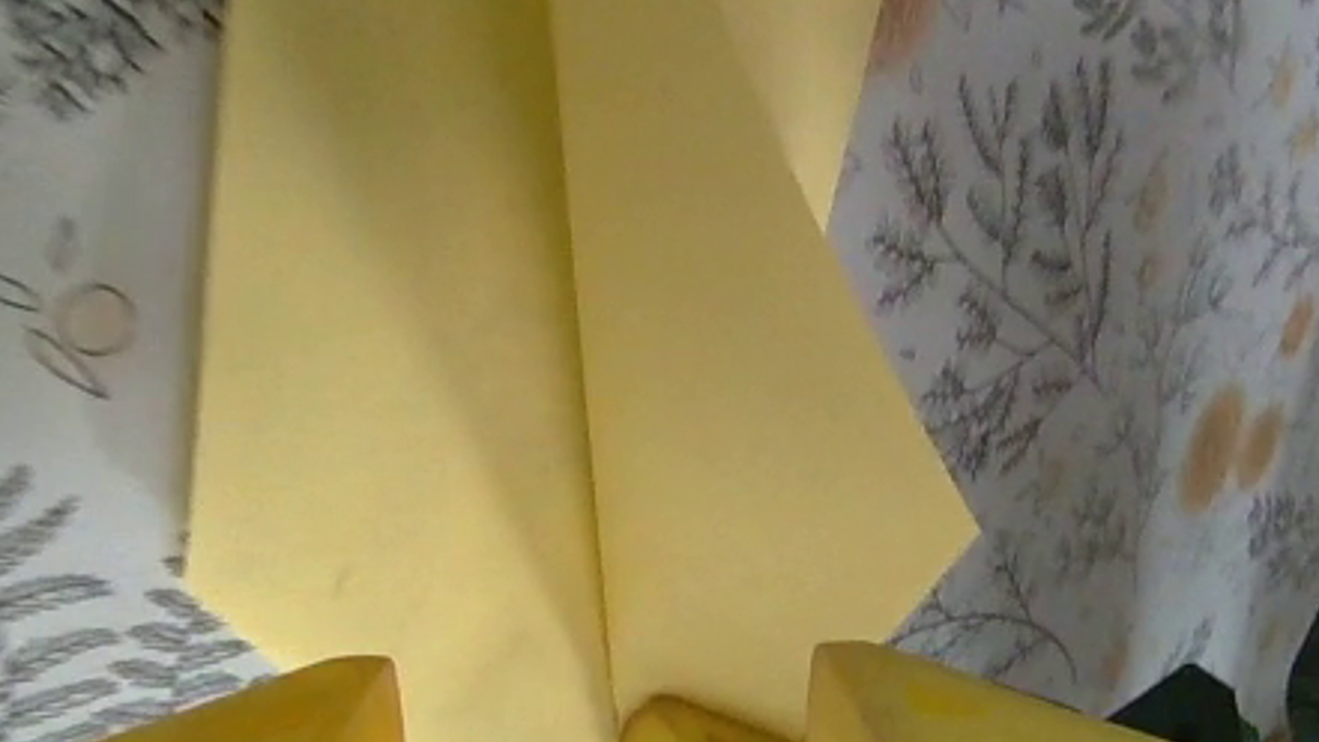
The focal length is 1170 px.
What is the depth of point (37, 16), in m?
0.105
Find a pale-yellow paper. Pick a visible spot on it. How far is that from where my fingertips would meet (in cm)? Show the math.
Where the fingertips would meet: pixel (607, 706), depth ~ 9.4 cm
Pale-yellow paper: pixel (557, 435), depth ~ 15.9 cm
Forward = object depth - fingertip depth = 15.9 - 9.4 = 6.5 cm
Right of the fingertips ~ -0.5 cm
Down from the fingertips ~ -1.3 cm
Straight-line distance = sqrt(forward**2 + right**2 + down**2) = sqrt(6.5**2 + (-0.5)**2 + (-1.3)**2) = 6.6 cm
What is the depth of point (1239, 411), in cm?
33.9
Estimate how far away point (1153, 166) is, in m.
0.261
